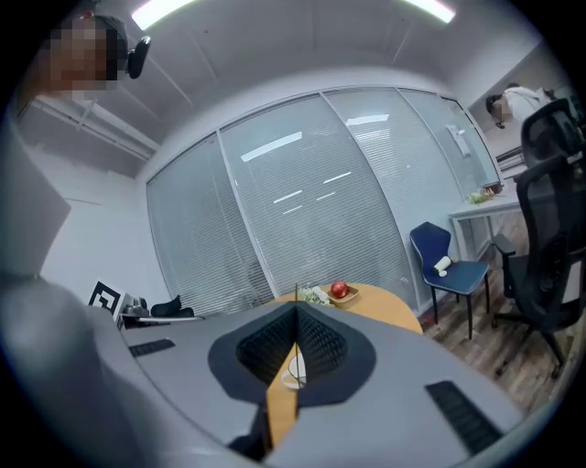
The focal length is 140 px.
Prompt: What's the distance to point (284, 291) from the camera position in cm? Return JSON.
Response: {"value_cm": 100.0}

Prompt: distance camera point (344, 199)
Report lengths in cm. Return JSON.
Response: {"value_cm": 99.6}

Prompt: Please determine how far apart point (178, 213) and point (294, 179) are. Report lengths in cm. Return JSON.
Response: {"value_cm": 112.0}

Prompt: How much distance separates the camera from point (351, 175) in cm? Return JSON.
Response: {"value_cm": 99.9}

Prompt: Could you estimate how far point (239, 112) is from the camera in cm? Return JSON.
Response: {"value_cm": 107.2}

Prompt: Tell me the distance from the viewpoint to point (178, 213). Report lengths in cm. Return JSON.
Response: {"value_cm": 106.9}

